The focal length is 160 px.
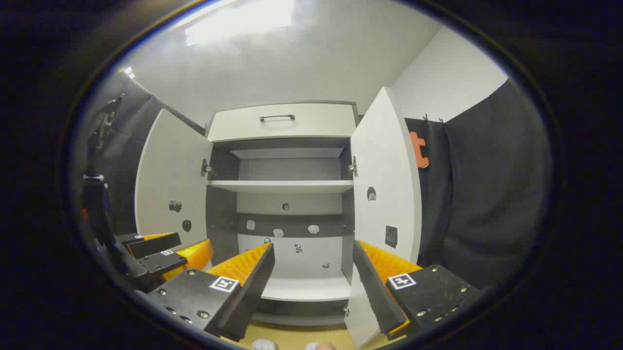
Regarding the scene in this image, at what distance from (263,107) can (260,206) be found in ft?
1.595

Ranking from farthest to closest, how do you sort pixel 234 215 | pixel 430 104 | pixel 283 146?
pixel 430 104 > pixel 234 215 > pixel 283 146

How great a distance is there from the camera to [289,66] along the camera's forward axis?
127.7 cm

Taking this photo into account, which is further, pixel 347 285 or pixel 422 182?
pixel 422 182

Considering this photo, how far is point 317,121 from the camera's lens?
0.465 meters

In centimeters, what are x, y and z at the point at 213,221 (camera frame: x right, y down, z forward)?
(-35.5, 17.6, 46.4)

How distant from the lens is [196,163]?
364 mm

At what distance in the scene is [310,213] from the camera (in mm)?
686

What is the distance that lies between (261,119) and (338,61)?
154.3 centimetres

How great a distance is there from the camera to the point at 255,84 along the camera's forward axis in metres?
1.482

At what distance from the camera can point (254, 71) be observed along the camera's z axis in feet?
4.074

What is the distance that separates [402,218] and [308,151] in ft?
1.582

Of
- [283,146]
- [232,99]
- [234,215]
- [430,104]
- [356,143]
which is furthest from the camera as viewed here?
[232,99]

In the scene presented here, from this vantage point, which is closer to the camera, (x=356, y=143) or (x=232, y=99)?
(x=356, y=143)

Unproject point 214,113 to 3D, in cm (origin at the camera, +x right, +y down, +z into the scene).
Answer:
(-37.5, -28.8, 46.5)

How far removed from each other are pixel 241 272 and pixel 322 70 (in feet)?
6.500

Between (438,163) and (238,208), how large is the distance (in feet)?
3.871

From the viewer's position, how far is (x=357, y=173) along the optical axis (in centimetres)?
41.8

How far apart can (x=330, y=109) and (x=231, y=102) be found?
197.0 centimetres

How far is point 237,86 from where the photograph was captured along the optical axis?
1440 mm

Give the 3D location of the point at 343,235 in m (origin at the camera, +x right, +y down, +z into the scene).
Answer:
(0.136, 0.282, 0.636)

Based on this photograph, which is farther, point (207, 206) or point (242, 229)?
point (242, 229)

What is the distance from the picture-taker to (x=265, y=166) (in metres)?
0.709
